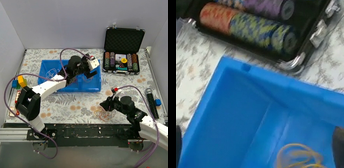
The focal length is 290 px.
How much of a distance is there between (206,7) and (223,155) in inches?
9.30

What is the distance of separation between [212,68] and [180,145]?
0.325 meters

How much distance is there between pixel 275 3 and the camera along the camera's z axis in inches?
15.45

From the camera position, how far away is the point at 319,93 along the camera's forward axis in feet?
0.802

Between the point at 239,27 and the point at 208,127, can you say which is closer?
the point at 208,127

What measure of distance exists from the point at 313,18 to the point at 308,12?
39mm

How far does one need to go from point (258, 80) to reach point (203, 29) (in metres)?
0.212

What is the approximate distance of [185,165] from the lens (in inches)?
11.58

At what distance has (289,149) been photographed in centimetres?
35.3

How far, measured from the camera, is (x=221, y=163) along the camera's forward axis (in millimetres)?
342

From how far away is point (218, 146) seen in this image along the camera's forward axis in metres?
0.327

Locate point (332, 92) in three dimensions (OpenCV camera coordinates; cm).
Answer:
(6.0, 0.7, 24.0)

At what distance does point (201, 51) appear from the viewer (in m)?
0.495

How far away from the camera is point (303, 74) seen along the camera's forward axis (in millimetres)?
387

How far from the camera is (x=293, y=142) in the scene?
354mm

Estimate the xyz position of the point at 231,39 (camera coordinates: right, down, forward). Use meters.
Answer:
(-0.042, -0.065, 0.431)

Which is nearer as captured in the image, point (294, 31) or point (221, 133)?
point (221, 133)

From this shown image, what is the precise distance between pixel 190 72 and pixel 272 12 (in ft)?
0.585

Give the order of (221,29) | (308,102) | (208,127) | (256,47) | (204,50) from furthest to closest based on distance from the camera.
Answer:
(204,50)
(221,29)
(256,47)
(208,127)
(308,102)

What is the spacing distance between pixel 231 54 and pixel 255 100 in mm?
128

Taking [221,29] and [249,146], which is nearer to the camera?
[249,146]

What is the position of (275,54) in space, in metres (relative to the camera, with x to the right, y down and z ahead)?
(0.020, -0.037, 0.377)

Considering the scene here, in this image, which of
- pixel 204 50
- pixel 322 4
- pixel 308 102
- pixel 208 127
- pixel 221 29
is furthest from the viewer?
pixel 204 50
